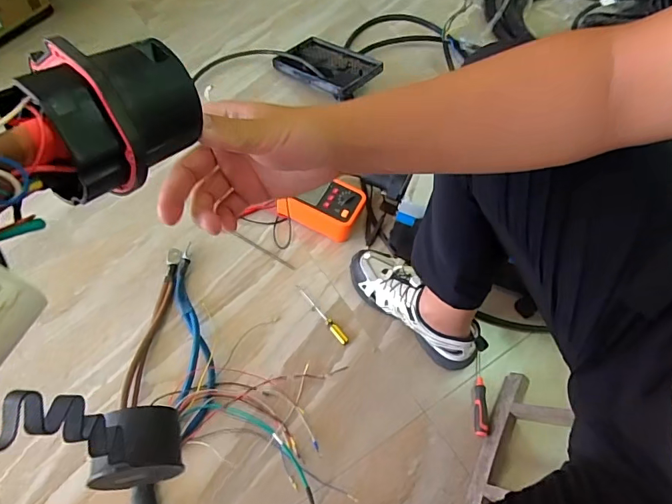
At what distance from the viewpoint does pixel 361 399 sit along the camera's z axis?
2.536 ft

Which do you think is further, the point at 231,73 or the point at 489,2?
the point at 489,2

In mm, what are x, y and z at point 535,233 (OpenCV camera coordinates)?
(199, -19, 453)

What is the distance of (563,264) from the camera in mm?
451

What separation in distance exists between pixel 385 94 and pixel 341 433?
0.574 m

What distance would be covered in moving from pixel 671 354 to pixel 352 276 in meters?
0.590

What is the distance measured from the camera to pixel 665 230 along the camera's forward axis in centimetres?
40.5

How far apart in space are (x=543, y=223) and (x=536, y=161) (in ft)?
0.334

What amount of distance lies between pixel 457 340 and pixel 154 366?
0.509m

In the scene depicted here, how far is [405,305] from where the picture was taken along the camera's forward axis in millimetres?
778

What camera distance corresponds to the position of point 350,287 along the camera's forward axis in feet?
2.915

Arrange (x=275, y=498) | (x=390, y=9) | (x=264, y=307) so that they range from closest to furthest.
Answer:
(x=275, y=498), (x=264, y=307), (x=390, y=9)

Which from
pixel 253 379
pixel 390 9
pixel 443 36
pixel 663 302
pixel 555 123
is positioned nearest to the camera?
pixel 555 123

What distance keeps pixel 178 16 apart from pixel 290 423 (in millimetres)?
1165

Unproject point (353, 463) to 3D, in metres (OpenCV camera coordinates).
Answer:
(0.027, 0.333, 0.715)

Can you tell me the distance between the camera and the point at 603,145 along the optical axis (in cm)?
35.2

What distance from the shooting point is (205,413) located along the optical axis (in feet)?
2.390

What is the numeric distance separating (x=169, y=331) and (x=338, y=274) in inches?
12.95

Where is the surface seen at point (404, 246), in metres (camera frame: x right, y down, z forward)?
(0.131, -0.011, 0.866)

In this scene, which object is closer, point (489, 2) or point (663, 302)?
point (663, 302)

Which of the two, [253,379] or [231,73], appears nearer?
[253,379]

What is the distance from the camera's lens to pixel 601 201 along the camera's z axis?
429mm

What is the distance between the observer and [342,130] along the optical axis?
0.332m
